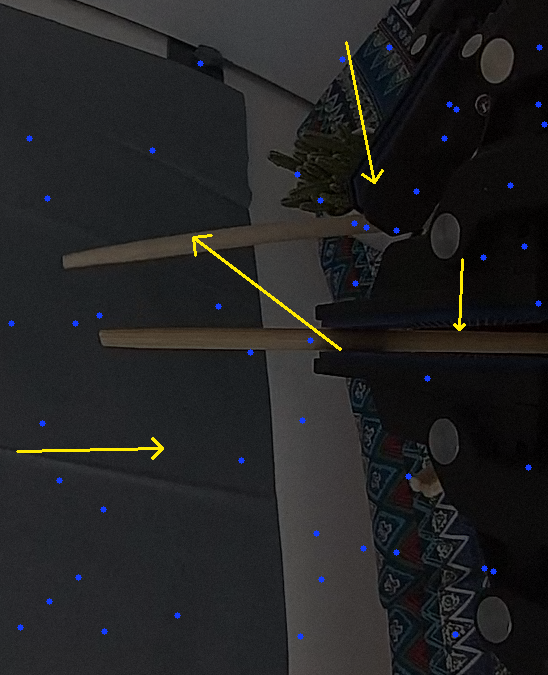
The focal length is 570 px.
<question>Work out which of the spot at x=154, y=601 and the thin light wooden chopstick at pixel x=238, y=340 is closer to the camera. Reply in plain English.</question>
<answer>Of the spot at x=154, y=601 and the thin light wooden chopstick at pixel x=238, y=340, nearest the camera position is the thin light wooden chopstick at pixel x=238, y=340.</answer>
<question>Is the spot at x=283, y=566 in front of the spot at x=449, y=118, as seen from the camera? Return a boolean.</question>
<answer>false</answer>
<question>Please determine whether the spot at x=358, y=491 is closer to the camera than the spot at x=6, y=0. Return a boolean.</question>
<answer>true</answer>
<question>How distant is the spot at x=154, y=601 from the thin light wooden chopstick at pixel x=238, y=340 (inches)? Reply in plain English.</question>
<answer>The distance of the thin light wooden chopstick at pixel x=238, y=340 from the spot at x=154, y=601 is about 10.6 inches.</answer>
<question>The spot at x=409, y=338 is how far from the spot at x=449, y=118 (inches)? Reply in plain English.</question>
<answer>The distance of the spot at x=449, y=118 from the spot at x=409, y=338 is about 2.0 inches.</answer>
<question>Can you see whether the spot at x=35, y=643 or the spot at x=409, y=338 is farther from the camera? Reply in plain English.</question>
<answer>Of the spot at x=35, y=643 and the spot at x=409, y=338, the more remote from the camera is the spot at x=35, y=643.</answer>
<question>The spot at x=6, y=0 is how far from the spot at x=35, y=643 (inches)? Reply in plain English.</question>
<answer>In the real scene, the spot at x=35, y=643 and the spot at x=6, y=0 are separated by 29.4 inches, point to point.</answer>
